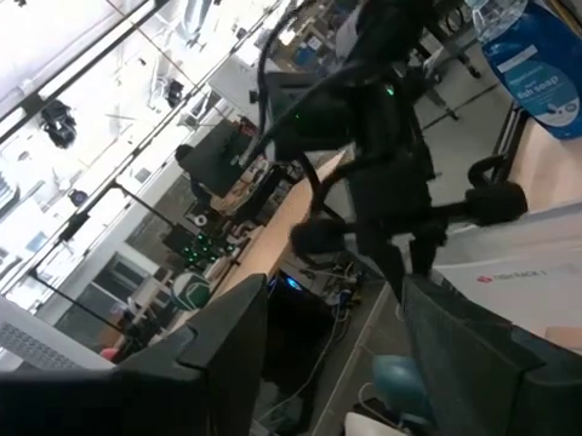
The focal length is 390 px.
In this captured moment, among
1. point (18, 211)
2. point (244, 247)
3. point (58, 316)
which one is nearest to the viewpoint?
point (244, 247)

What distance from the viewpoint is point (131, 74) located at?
4.620 m

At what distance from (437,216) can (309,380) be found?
232.5 centimetres

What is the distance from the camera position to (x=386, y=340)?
84.02 inches

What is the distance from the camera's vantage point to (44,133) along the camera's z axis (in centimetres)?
432.4

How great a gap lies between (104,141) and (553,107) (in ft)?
15.649

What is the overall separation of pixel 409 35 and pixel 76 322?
333.9 centimetres

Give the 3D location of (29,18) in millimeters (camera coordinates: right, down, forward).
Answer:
(-2000, -1529, 3042)

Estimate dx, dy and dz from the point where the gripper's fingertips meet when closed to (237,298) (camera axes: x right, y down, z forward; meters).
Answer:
(-0.025, -0.002, -0.022)

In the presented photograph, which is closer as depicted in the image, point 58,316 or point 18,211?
point 58,316

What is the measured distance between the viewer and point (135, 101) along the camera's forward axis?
4.680 metres

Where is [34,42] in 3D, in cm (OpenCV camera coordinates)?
(-204.0, -139.6, 315.9)

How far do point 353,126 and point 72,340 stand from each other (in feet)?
6.260

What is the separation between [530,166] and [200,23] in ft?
16.217

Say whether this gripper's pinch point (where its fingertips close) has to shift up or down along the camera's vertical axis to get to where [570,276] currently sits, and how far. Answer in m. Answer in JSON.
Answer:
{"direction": "down", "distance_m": 0.025}

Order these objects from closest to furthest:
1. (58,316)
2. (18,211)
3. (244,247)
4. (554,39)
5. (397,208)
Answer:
(397,208), (554,39), (244,247), (58,316), (18,211)

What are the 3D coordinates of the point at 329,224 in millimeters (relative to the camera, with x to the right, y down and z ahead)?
(32, 6, 325)

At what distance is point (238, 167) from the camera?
3.130 metres

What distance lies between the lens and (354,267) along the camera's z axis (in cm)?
291.1

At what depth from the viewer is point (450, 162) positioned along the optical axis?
9.338 ft

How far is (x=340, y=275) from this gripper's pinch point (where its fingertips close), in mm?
2961

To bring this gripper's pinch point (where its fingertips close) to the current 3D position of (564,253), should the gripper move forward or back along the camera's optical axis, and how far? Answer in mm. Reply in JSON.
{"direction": "forward", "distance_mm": 174}

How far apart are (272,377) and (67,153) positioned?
140.92 inches

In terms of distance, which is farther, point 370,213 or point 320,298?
point 320,298

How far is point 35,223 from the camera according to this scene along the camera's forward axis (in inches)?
164.71

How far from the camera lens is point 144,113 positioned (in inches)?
186.08

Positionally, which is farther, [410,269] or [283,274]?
[283,274]
